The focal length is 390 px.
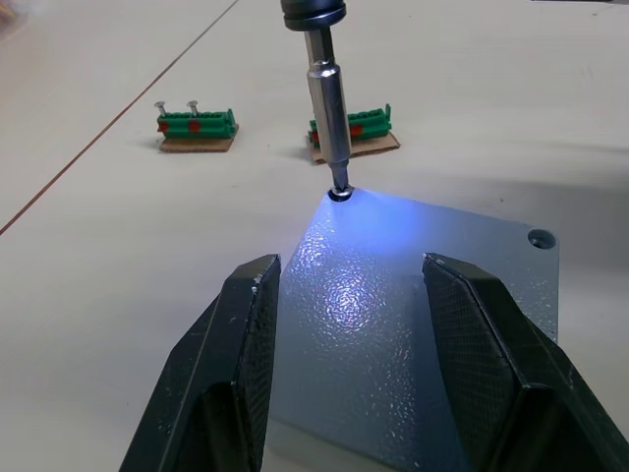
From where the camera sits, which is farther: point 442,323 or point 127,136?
point 127,136

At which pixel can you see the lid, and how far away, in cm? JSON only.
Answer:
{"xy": [413, 325], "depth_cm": 9.4}

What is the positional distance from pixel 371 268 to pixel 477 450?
0.052 metres

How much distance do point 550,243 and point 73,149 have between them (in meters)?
0.271

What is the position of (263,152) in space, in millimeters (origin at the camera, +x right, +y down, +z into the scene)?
(-32, -49, 232)

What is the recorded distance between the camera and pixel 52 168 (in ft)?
0.785

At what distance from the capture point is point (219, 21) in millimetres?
368

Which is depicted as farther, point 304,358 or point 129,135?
point 129,135

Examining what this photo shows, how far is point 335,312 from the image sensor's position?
0.101 metres

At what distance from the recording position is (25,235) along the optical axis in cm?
20.2

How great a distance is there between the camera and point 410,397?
0.082m

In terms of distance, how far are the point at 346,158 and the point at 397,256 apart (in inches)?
1.23

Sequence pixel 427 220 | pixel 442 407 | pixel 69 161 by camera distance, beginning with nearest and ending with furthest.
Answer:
pixel 442 407
pixel 427 220
pixel 69 161

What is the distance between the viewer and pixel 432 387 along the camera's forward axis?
0.083 m

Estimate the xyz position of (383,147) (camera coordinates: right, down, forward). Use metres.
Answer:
(0.038, -0.050, 0.225)

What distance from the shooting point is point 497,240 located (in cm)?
11.2

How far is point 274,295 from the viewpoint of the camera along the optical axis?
9.4cm
